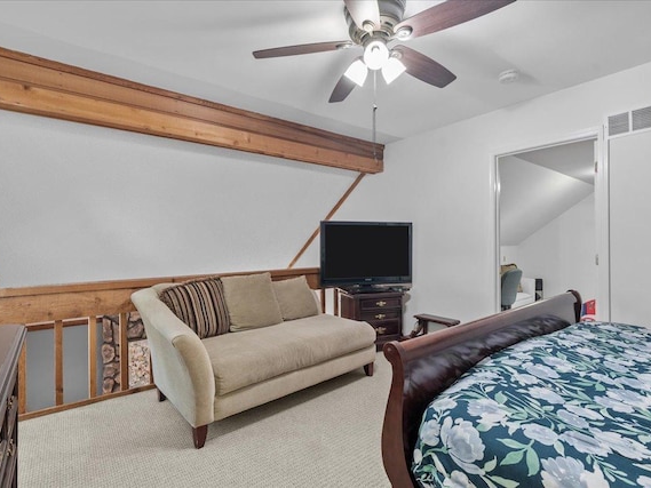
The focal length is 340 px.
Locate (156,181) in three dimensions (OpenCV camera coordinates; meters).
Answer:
(-1.60, -0.59, 3.19)

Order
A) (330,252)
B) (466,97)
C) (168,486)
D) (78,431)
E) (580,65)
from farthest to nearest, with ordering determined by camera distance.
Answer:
(330,252) → (466,97) → (580,65) → (78,431) → (168,486)

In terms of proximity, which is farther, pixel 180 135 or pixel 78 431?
pixel 180 135

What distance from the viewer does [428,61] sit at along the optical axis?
73.7 inches

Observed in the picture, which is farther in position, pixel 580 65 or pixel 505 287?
pixel 505 287

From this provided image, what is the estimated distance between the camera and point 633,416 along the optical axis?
104cm

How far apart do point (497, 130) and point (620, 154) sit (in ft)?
3.26

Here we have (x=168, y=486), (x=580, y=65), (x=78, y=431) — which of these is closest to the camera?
(x=168, y=486)

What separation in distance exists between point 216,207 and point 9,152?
5.68 feet

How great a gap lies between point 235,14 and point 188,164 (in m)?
1.69

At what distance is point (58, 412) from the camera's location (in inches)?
90.7

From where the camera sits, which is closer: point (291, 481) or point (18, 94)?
point (291, 481)

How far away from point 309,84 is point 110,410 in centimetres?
281

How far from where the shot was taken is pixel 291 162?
12.5 ft

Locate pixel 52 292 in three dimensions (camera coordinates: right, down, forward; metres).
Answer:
(-1.90, 0.33, 2.32)

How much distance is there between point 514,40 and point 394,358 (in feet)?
7.07

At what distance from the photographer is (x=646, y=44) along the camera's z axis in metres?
2.29

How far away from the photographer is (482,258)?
350 cm

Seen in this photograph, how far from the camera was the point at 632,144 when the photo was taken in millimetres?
2628

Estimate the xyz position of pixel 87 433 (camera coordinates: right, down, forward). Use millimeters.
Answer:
(-1466, 1169, 2070)

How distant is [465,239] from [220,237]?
272 cm

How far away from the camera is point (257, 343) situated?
240 centimetres

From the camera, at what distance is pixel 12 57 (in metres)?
2.10
